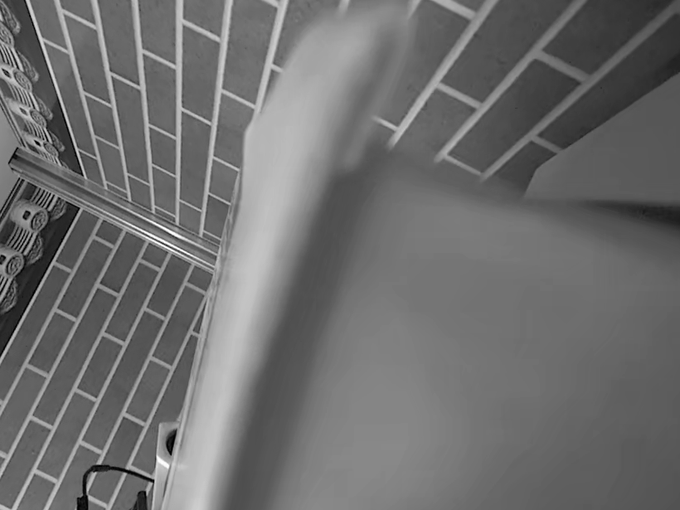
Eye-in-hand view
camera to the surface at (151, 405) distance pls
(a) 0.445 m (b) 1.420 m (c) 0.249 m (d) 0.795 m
d
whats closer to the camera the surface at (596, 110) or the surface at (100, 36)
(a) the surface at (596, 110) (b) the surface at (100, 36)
a
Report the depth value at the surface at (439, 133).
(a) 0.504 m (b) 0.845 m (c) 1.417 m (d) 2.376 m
a
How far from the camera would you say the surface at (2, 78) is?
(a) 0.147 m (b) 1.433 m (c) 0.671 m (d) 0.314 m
c
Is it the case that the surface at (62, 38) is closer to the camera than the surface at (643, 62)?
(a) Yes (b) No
b
